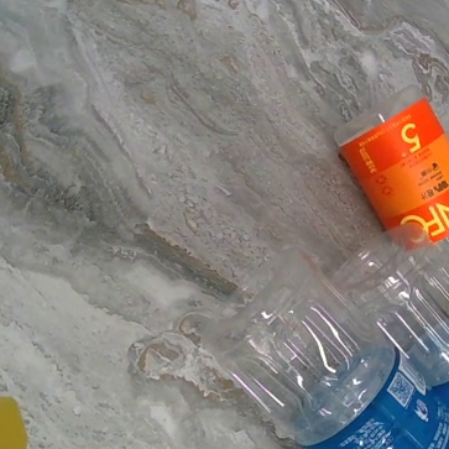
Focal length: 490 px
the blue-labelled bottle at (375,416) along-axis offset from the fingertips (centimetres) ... 9.3
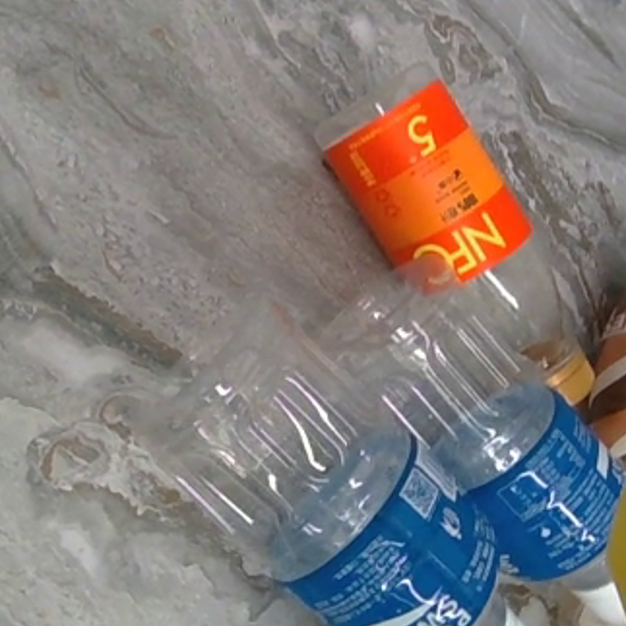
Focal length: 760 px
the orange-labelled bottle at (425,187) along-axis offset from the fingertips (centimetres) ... 21.5
